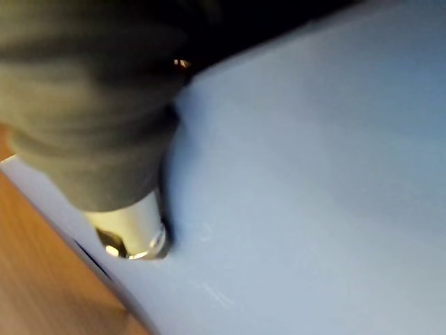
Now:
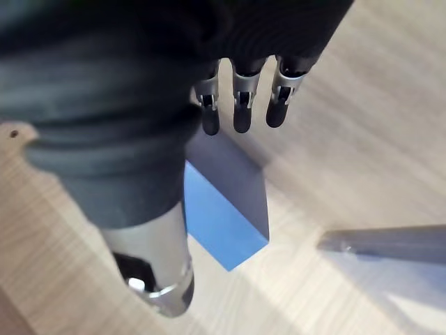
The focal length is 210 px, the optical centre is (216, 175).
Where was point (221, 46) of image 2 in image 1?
on the gripper
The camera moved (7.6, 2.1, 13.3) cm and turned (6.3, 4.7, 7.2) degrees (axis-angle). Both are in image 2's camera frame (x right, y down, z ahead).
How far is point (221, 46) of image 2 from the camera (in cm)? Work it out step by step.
Match in image 1: it moves with the camera, so can't triangulate
Depth ≈ 6.1 cm
